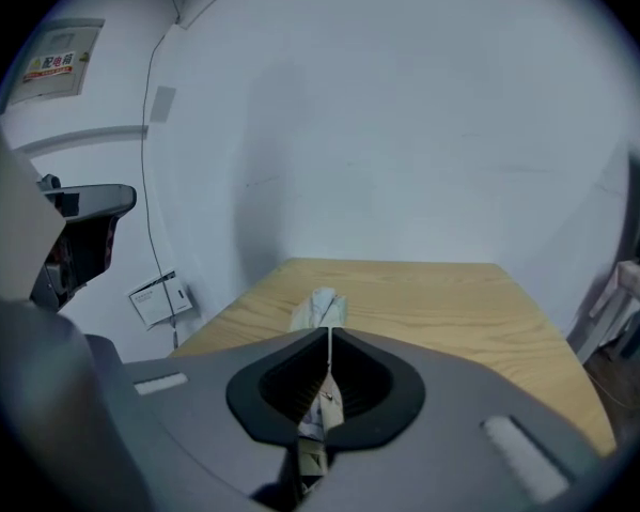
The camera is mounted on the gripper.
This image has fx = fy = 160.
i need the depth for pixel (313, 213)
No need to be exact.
17 in
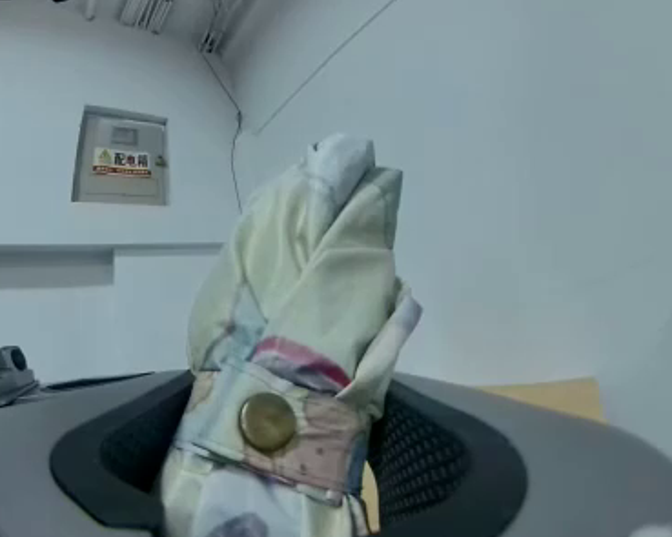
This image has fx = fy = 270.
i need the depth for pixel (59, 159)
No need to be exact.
30 in
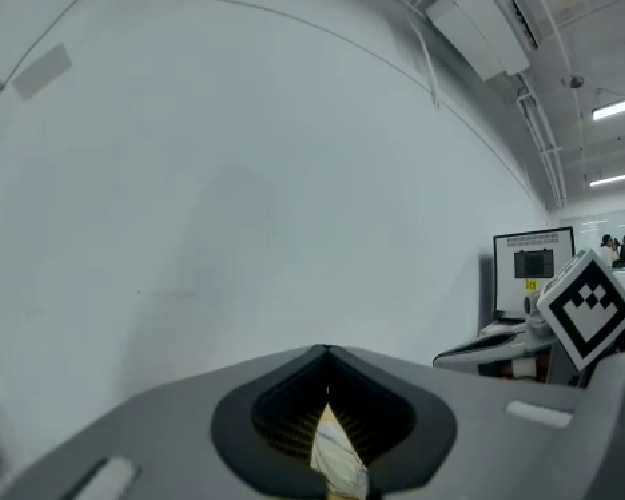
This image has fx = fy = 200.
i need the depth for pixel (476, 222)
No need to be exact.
37 in
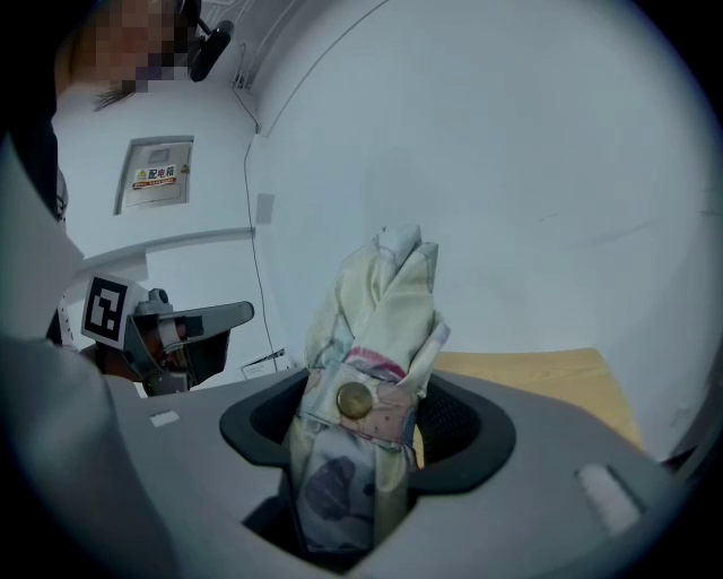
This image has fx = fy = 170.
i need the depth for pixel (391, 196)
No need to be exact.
18 in
